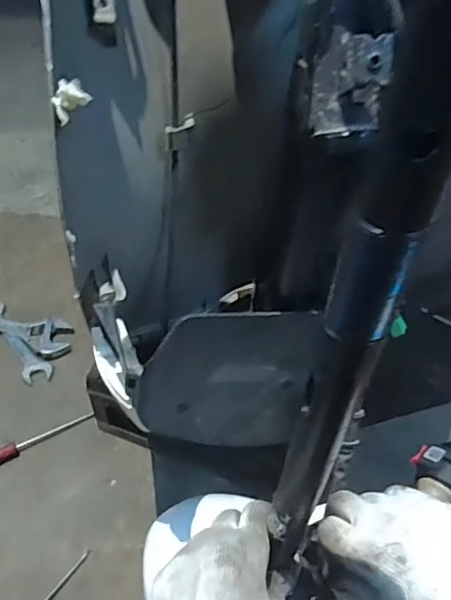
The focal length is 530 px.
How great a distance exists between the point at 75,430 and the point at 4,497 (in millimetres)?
177

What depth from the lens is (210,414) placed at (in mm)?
625

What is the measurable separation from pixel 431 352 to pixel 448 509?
0.246 metres

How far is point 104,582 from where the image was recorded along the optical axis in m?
0.760

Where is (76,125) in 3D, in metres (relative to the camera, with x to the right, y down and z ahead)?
(-0.103, -0.113, 0.391)

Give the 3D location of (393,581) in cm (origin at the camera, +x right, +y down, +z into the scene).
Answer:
(10.9, 18.1, 31.6)

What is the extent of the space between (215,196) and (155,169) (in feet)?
0.285

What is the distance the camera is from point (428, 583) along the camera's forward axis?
0.312 meters

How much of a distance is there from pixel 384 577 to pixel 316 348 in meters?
0.296

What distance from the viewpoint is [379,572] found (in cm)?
32.0

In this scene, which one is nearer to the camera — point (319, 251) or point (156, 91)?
point (156, 91)

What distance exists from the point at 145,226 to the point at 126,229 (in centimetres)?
1.9

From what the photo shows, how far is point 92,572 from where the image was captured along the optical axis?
2.524 ft

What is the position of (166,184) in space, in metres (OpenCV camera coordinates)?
(-0.050, -0.088, 0.463)

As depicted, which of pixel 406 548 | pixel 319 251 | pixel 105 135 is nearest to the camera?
pixel 406 548

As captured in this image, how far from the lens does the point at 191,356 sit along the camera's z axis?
1.935 feet

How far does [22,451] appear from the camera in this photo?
929 mm

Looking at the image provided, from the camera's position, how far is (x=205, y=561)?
0.322 m

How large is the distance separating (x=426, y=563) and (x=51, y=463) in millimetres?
749

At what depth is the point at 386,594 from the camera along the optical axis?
0.320 meters

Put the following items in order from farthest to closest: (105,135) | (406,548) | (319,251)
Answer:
1. (319,251)
2. (105,135)
3. (406,548)

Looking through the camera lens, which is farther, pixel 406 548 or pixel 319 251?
pixel 319 251
